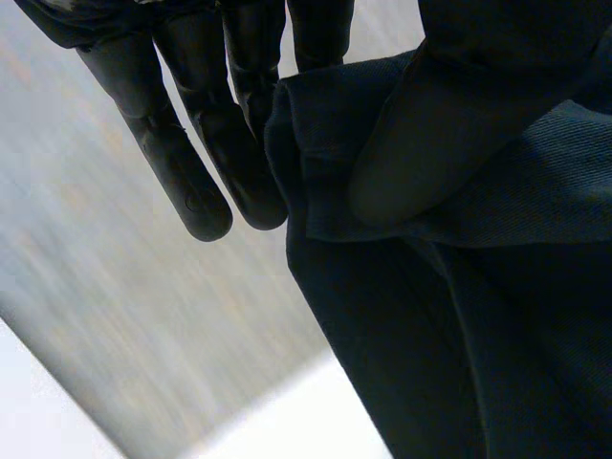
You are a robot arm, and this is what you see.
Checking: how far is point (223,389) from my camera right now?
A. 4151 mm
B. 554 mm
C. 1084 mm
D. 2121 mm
B.
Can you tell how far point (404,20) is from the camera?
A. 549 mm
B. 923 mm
A.
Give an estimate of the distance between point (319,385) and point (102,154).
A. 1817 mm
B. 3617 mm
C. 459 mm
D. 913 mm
C.
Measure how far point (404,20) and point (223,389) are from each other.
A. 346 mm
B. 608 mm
B.
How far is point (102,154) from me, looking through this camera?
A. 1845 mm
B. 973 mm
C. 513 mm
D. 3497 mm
C.
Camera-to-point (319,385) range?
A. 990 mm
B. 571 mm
B.
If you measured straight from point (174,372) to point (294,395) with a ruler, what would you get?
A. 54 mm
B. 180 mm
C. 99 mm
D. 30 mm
B.
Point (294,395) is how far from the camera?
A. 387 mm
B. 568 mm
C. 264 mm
B.
